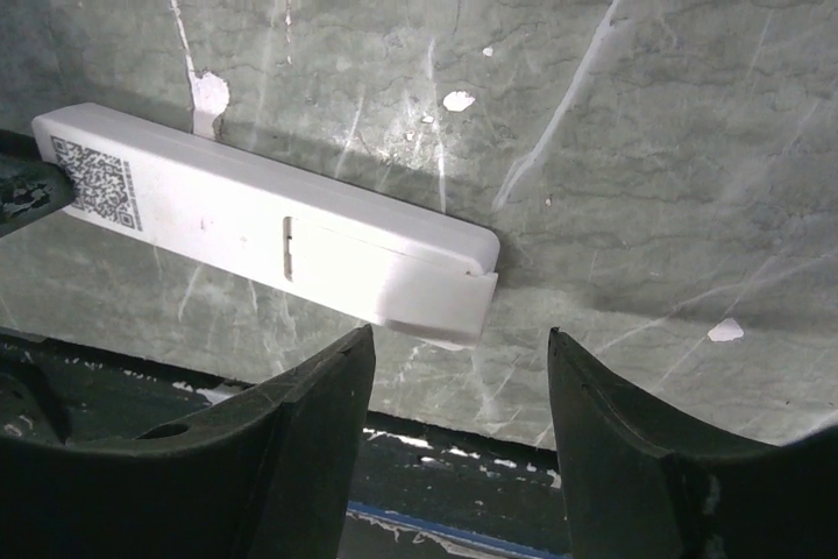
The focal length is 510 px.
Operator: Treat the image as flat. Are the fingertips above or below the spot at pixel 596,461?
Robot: In the image, the fingertips are above the spot at pixel 596,461.
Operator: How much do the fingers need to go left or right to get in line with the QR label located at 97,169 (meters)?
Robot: 0.112 meters left to line up with the QR label located at 97,169.
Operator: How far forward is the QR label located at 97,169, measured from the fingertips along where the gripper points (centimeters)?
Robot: 4.3 centimeters forward.
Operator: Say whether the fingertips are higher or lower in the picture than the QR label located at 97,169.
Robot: The fingertips are lower in the picture.
